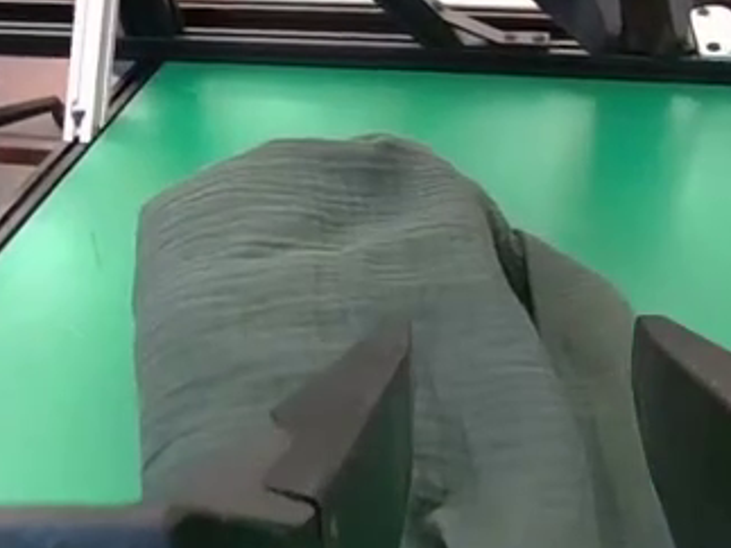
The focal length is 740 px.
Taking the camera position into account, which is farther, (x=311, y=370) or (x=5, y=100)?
(x=5, y=100)

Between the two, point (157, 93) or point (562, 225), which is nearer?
point (562, 225)

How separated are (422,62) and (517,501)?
0.374 metres

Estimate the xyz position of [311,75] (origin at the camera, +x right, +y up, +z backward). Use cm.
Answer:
(-3.8, 14.4, -53.4)

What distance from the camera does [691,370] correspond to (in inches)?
3.24

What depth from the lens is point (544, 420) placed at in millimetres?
226

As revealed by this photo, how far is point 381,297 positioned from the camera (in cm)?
25.9

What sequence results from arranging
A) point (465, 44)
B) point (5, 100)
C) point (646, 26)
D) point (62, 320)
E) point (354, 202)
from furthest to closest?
1. point (5, 100)
2. point (465, 44)
3. point (62, 320)
4. point (354, 202)
5. point (646, 26)

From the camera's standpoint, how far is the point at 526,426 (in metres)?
0.226

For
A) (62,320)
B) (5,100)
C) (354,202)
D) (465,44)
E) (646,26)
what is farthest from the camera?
(5,100)

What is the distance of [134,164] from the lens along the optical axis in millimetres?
476

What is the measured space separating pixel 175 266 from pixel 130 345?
90 millimetres

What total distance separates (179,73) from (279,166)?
0.940 ft

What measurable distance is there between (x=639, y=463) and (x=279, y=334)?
0.429 feet

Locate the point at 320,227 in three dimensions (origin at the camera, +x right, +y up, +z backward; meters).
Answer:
(-0.017, 0.018, -0.291)

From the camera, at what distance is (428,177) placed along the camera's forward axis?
12.17 inches

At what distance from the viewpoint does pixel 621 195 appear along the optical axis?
40.1cm

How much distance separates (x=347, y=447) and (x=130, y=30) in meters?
0.549

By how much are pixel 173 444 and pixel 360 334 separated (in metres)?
0.070

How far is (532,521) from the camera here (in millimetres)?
207

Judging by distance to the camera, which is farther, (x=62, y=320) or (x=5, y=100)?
(x=5, y=100)

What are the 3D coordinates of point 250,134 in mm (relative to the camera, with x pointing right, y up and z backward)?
(-74, 91, -486)

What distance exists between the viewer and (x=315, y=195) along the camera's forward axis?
0.301 meters
